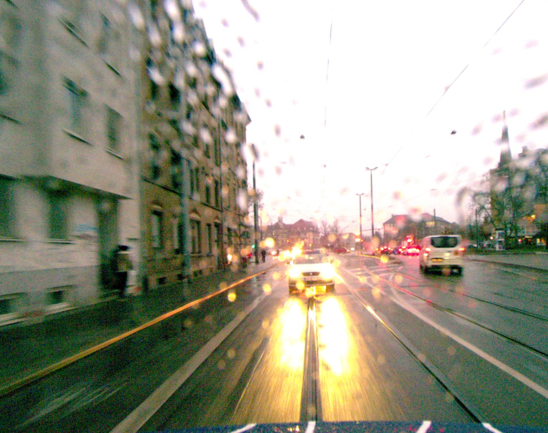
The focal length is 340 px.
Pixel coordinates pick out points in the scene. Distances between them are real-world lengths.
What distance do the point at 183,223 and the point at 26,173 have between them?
8037 mm

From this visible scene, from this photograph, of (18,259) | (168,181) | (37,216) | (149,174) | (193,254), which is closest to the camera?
(18,259)

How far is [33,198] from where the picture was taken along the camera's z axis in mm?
9199

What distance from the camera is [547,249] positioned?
1860 inches

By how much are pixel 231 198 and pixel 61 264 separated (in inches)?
793

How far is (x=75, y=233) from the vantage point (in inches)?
415

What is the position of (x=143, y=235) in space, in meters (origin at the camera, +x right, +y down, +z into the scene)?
(-5.03, 0.82, 14.14)

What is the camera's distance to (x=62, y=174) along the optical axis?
9.37 meters

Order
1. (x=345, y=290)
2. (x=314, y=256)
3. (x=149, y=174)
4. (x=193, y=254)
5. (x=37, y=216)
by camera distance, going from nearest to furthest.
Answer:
1. (x=37, y=216)
2. (x=345, y=290)
3. (x=314, y=256)
4. (x=149, y=174)
5. (x=193, y=254)

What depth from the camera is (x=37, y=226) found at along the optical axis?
9.25m

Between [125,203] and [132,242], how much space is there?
1606 millimetres

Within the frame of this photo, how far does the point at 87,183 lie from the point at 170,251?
703 centimetres

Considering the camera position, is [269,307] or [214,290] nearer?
[269,307]

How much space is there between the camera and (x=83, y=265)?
35.2ft

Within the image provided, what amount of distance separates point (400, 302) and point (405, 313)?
1.27 meters

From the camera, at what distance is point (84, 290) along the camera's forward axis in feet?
34.8

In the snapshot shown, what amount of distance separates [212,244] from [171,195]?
693 cm

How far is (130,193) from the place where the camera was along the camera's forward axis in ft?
40.7

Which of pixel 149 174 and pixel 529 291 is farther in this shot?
pixel 149 174

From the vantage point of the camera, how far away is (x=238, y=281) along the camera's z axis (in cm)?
1774

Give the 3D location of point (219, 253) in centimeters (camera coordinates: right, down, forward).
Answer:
(-385, 290, 2609)

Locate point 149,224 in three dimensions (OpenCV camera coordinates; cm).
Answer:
(-507, 42, 1500)

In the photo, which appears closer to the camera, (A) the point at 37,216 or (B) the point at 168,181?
(A) the point at 37,216
